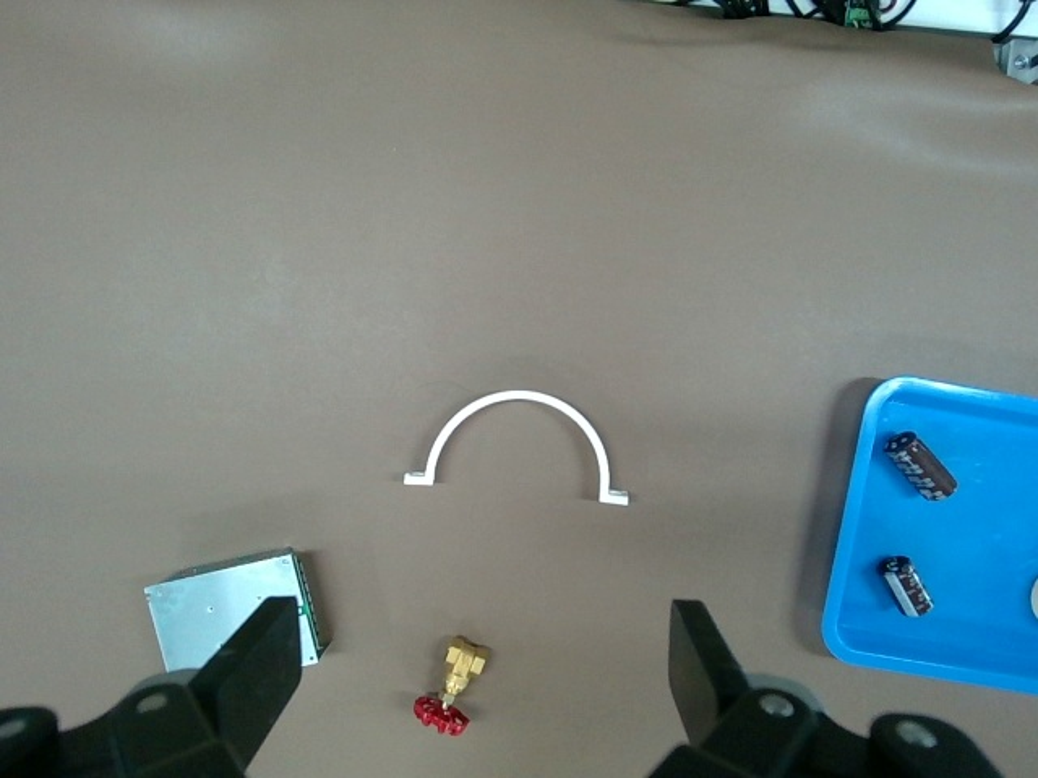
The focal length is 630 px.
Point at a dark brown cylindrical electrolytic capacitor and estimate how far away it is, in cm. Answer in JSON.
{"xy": [925, 470], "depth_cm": 55.2}
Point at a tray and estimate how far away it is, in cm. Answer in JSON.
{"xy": [970, 543], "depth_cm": 58.8}
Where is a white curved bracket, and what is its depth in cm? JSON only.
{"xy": [416, 478], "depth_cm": 54.5}
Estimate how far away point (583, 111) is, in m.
0.562
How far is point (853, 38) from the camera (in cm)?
56.7
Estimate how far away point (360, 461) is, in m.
0.569
